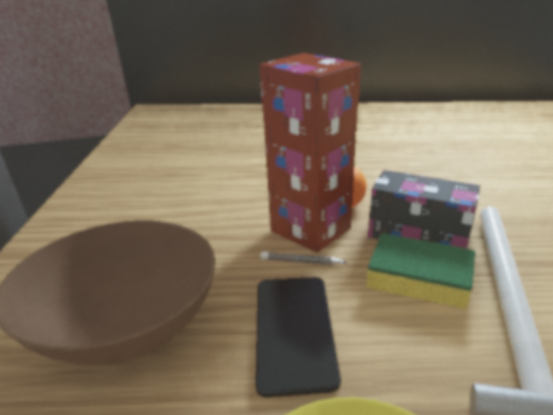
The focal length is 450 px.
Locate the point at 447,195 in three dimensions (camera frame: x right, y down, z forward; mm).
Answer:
(202, -15, 513)

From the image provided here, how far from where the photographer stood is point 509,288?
0.434m

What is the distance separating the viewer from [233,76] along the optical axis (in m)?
1.046

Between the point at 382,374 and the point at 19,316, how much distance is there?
324 mm

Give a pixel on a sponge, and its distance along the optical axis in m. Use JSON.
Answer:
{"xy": [422, 271], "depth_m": 0.455}

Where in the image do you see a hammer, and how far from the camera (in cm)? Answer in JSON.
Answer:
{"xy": [532, 362], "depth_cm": 35.0}

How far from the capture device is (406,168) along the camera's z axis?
748 millimetres

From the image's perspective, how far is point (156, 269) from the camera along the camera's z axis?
499 mm

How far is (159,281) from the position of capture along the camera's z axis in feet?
1.620

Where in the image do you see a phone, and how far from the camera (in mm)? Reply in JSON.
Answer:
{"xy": [295, 339], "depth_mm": 411}

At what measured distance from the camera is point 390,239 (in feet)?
1.668

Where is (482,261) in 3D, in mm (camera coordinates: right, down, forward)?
(247, 64, 515)

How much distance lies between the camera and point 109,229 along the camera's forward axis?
0.499 metres

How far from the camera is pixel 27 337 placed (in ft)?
1.294
